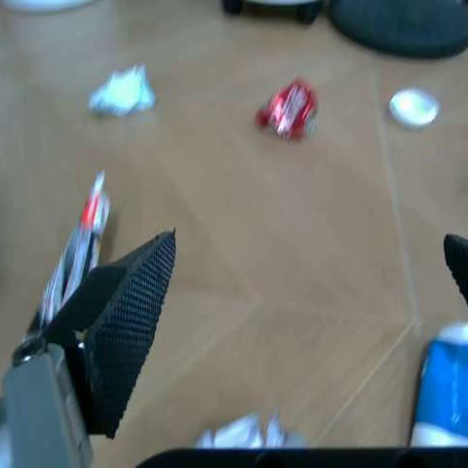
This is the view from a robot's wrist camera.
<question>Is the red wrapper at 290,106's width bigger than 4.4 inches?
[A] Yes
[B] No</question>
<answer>B</answer>
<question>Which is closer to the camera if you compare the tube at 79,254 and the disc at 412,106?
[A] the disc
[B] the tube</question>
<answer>B</answer>
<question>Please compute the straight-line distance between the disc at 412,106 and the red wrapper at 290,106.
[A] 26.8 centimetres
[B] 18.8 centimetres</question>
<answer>A</answer>
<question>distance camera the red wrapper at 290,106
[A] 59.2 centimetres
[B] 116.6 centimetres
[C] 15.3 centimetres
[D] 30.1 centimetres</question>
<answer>A</answer>
